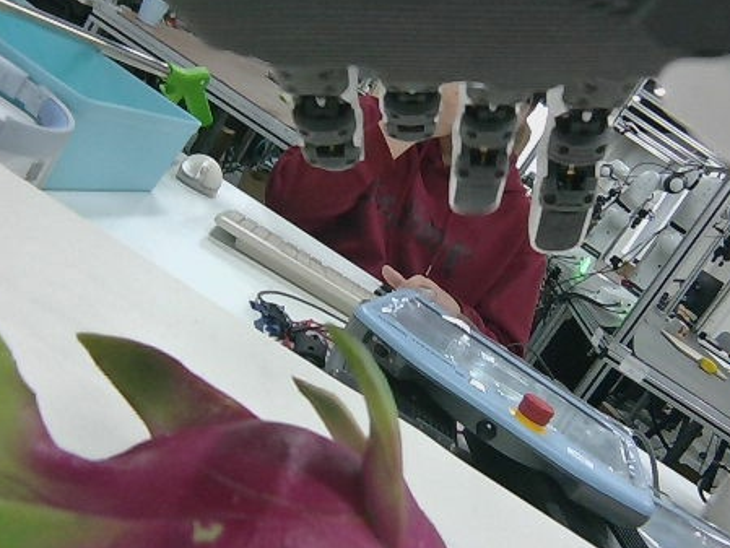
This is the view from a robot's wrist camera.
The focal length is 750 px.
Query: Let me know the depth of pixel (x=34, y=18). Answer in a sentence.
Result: From the look of it, pixel (x=34, y=18) is 844 millimeters from the camera.
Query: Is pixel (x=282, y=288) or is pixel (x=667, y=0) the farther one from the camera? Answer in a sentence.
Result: Looking at pixel (x=282, y=288) and pixel (x=667, y=0), the one further back is pixel (x=282, y=288).
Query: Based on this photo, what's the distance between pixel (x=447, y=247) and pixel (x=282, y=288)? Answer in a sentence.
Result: Measured in 3D, the distance from pixel (x=447, y=247) to pixel (x=282, y=288) is 497 millimeters.
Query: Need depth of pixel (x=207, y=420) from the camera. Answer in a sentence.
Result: The camera sees pixel (x=207, y=420) at a depth of 222 millimeters.
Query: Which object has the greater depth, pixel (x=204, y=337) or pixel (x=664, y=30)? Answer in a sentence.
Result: Comparing pixel (x=664, y=30) and pixel (x=204, y=337), the more distant object is pixel (x=204, y=337).
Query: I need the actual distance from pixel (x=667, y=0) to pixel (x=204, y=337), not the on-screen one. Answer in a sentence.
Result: The vector from pixel (x=667, y=0) to pixel (x=204, y=337) has a length of 409 millimeters.
